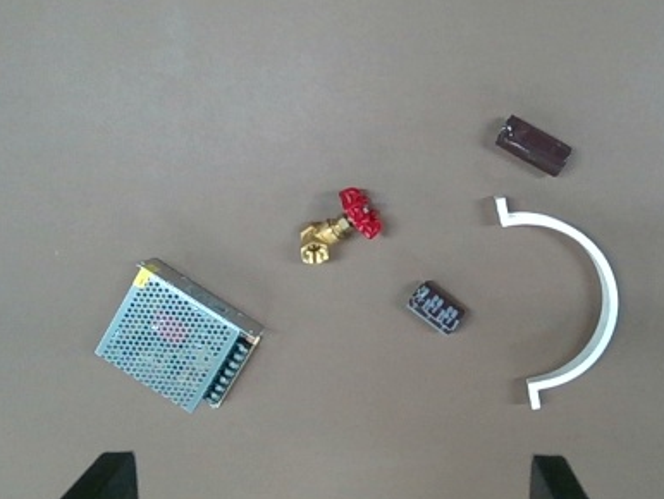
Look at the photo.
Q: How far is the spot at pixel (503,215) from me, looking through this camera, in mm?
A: about 582mm
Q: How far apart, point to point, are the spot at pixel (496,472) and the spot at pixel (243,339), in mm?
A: about 277mm
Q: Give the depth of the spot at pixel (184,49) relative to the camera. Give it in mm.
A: about 628mm
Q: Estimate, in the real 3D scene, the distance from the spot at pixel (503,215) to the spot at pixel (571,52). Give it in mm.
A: about 158mm
